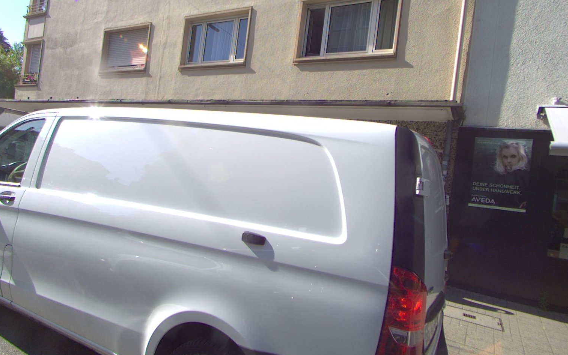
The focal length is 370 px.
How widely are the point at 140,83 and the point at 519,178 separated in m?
9.98

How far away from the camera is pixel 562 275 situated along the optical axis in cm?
620

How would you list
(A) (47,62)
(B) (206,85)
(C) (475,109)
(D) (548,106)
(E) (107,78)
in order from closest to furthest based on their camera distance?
(D) (548,106) → (C) (475,109) → (B) (206,85) → (E) (107,78) → (A) (47,62)

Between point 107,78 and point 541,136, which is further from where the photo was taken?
point 107,78

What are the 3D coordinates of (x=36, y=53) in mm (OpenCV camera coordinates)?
(-10126, -4893, 14570)

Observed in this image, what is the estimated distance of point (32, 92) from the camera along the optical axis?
1406 centimetres

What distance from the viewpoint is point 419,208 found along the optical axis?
1567 millimetres

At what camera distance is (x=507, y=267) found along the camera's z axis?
6.51 m

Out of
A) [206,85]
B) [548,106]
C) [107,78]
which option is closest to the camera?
[548,106]

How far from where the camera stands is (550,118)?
6127 millimetres

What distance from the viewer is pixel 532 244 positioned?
21.0 feet

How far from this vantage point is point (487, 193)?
6.72 metres

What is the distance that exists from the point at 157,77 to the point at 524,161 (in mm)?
9297

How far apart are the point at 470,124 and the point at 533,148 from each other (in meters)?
1.02

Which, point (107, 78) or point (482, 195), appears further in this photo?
point (107, 78)

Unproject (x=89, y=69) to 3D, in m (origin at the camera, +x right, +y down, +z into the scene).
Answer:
(-6.73, -3.59, 12.41)

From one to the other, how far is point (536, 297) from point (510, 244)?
2.81ft

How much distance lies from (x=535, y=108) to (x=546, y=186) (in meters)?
1.28

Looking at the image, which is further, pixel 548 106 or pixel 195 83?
pixel 195 83

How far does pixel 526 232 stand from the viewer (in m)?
6.44

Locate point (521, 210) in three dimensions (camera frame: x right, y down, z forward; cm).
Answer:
(397, 54, 648)

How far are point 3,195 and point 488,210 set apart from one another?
6974mm

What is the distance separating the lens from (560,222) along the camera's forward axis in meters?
8.82
